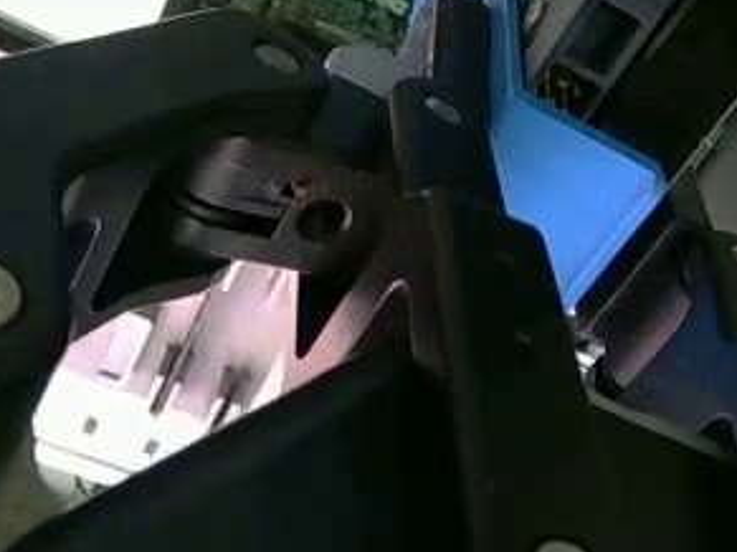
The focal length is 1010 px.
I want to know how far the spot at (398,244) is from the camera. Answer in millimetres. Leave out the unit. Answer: 97
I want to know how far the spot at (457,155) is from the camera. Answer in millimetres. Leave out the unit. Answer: 108
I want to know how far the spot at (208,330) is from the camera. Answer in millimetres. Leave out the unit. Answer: 596
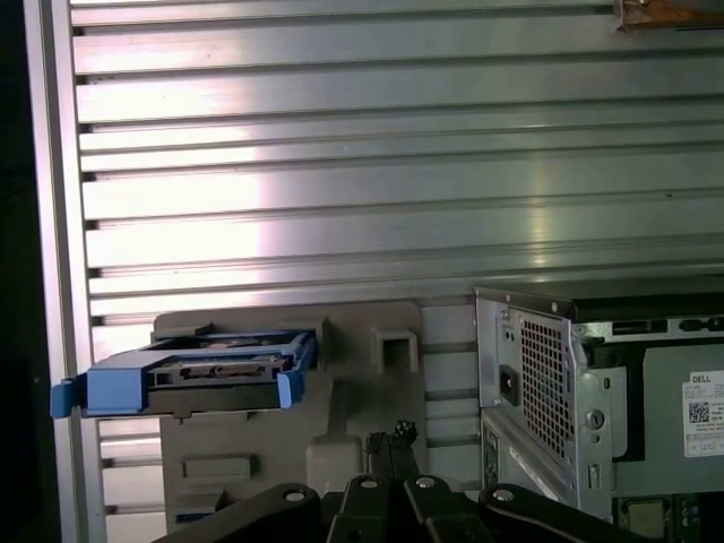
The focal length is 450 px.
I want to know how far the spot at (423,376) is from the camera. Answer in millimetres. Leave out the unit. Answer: 369
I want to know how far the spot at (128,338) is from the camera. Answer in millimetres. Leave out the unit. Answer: 368
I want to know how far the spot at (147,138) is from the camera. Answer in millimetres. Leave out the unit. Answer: 365
